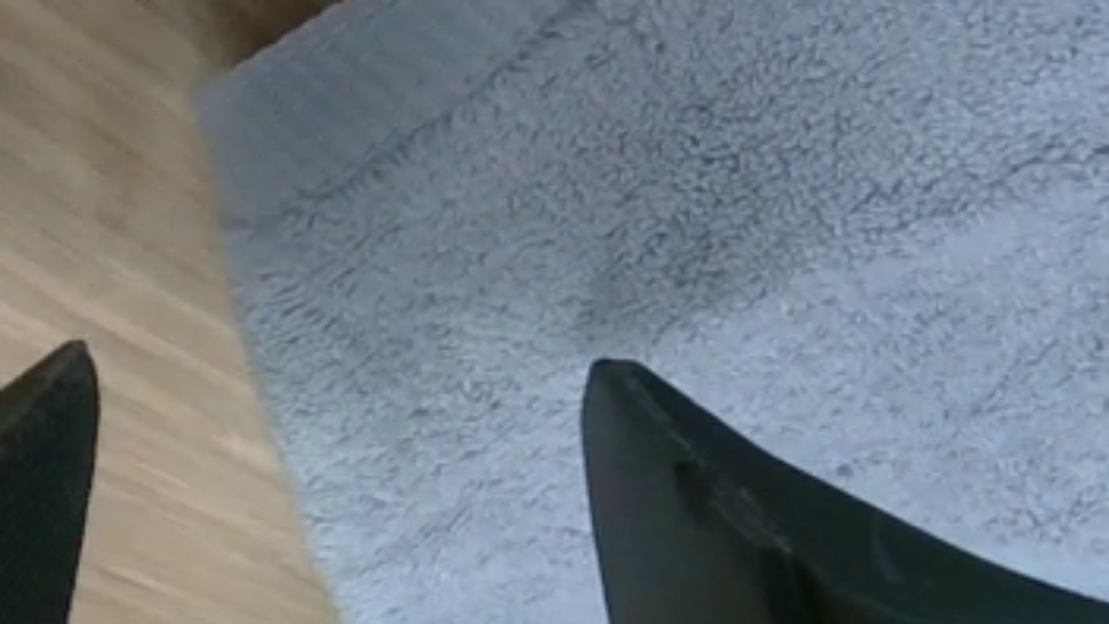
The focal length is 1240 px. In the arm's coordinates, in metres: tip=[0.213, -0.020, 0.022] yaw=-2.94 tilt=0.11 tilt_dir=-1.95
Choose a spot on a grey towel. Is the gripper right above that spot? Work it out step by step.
Grey towel: at (902, 80)
Spot straight below the gripper: (345, 320)
Gap right in the image ≈ 0.061 m
Gap up in the image ≈ 0.035 m
Image right, in the arm's axes = (cos(yaw), sin(yaw)) = (cos(-2.94), sin(-2.94)) = (-0.980, -0.200)
Image up, in the arm's axes = (-sin(yaw), cos(yaw)) = (0.200, -0.980)
Move = gap right × image right + gap up × image up = 0.061 × (-0.980, -0.200) + 0.035 × (0.200, -0.980) = (-0.053, -0.047) m
Goal = tip + move = (0.213, -0.020) + (-0.053, -0.047) = (0.160, -0.067) m
Length of the move = √((-0.053)² + (-0.047)²) = 0.071 m
Lined up (within 0.02 m)? 0.071 ≥ 0.02, so no
